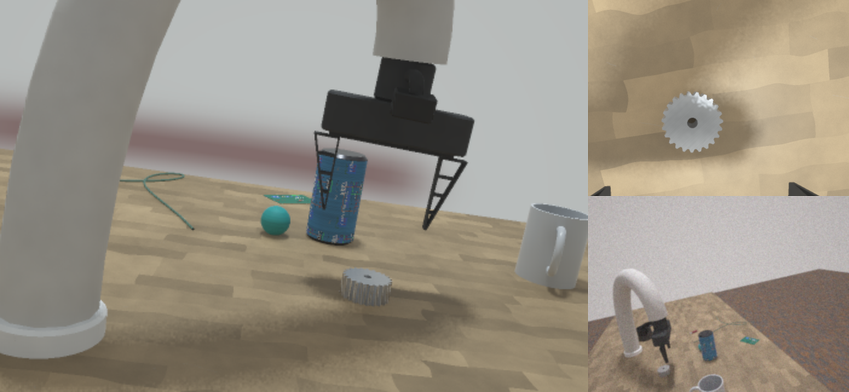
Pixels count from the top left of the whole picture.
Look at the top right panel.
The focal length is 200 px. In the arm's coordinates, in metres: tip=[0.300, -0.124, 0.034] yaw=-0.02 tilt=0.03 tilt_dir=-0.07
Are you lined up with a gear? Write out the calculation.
Gear: pixel (694, 130)
Going straight down, the gripper lands at: (693, 151)
Offset right in the picture ≈ -0.001 m
Offset up in the picture ≈ 0.026 m
Picture right, in the arm's axes = (cos(yaw), sin(yaw)) = (cos(-0.02), sin(-0.02)) = (1.000, -0.020)
Picture up, in the arm's axes = (-sin(yaw), cos(yaw)) = (0.020, 1.000)
Move = offset right × picture right + offset up × picture up = -0.001 × (1.000, -0.020) + 0.026 × (0.020, 1.000) = (0.000, 0.026) m
Goal = tip + move = (0.300, -0.124) + (0.000, 0.026) = (0.300, -0.098) m
Length of the move = √(0.000² + 0.026²) = 0.026 m
Lined up (within 0.02 m)? 0.026 ≥ 0.02, so no
